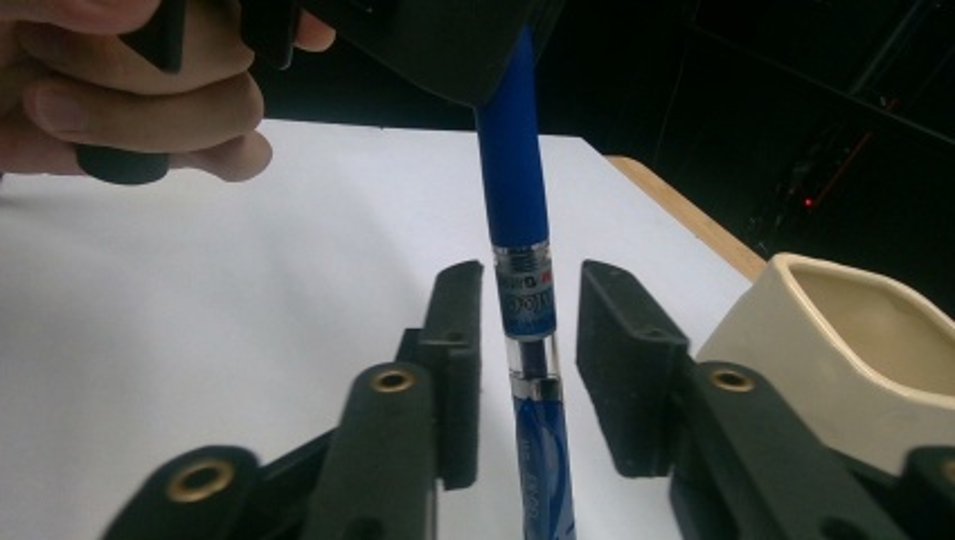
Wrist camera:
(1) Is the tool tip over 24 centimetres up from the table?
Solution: no
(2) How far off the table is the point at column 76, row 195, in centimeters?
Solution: 0.0
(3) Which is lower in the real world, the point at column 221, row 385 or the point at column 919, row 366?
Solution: point at column 221, row 385
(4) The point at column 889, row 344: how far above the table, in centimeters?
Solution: 8.7
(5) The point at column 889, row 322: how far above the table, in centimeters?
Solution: 9.5
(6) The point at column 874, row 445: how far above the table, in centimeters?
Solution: 8.4
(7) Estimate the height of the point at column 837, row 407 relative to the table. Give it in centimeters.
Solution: 9.2
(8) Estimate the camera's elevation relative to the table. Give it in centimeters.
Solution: 19.1
